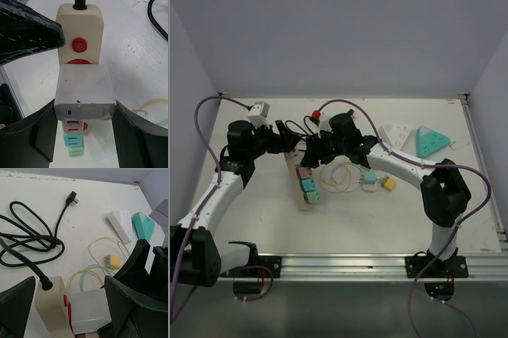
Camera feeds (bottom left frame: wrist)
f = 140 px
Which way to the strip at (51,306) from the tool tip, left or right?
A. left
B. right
A
